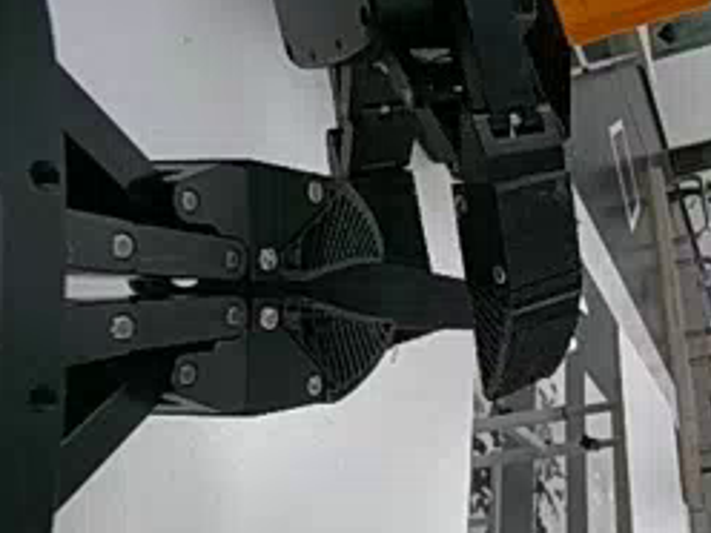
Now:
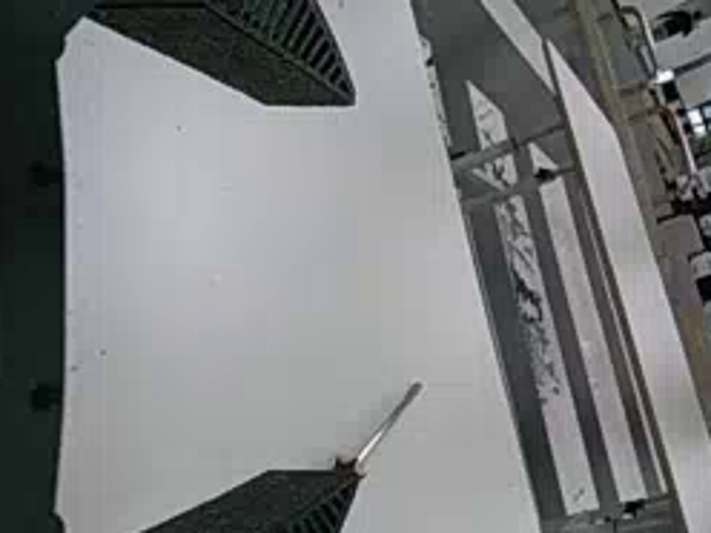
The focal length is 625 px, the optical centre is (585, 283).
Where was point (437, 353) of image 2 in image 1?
out of view
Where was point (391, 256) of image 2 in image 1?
out of view
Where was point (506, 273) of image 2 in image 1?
[528, 518]
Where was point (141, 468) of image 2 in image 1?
out of view
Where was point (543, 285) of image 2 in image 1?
out of view
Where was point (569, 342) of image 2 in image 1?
out of view
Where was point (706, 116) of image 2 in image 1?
out of view
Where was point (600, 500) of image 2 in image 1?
out of view
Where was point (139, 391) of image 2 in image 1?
out of view
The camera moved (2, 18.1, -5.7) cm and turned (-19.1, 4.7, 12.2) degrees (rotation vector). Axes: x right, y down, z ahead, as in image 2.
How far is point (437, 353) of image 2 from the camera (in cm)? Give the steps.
In image 1: out of view, so can't triangulate
Depth by eye ~ 51.4 cm
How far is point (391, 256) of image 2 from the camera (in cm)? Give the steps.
In image 1: out of view, so can't triangulate
Depth by eye ~ 50.0 cm
